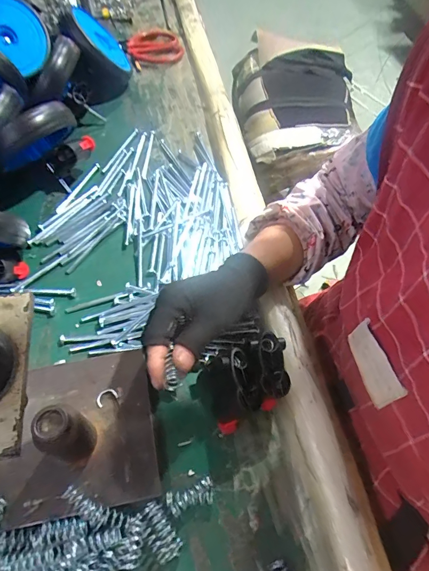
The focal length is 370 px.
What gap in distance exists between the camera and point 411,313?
25.3 cm

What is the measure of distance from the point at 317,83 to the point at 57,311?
2.690 ft

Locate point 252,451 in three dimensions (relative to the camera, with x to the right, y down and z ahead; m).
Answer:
(0.037, 0.161, 0.362)

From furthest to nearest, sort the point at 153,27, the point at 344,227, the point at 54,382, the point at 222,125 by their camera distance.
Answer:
the point at 153,27
the point at 222,125
the point at 344,227
the point at 54,382

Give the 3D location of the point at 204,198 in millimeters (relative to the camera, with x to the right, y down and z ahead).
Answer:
(-14, -121, 518)

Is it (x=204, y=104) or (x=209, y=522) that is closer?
(x=209, y=522)

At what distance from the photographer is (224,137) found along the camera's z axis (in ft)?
1.922

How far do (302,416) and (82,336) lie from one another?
250mm

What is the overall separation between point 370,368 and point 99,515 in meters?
0.261

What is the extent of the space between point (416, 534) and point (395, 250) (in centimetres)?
26.2

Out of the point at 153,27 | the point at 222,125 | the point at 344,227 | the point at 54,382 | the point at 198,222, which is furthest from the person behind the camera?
the point at 153,27

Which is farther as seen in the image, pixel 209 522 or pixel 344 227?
pixel 344 227

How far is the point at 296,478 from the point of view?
0.349m

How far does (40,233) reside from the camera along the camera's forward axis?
1.617 feet

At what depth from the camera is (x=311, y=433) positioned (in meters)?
0.347

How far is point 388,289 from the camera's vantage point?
11.41 inches

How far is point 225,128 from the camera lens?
0.590 metres

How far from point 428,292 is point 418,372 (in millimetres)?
56

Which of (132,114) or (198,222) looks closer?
(198,222)

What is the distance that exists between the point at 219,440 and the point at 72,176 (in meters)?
0.419

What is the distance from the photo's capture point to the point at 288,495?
0.341 meters

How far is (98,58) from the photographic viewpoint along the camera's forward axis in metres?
0.601

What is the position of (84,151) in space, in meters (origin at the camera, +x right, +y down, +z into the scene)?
(-0.183, -0.189, 0.521)
